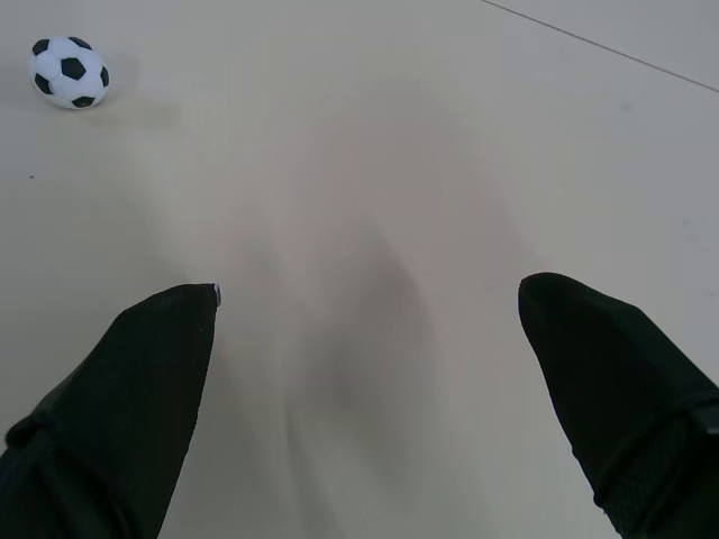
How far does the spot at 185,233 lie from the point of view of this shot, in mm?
137
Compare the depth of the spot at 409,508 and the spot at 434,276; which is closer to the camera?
spot at 409,508
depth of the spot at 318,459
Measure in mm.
113
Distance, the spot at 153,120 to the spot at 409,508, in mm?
143
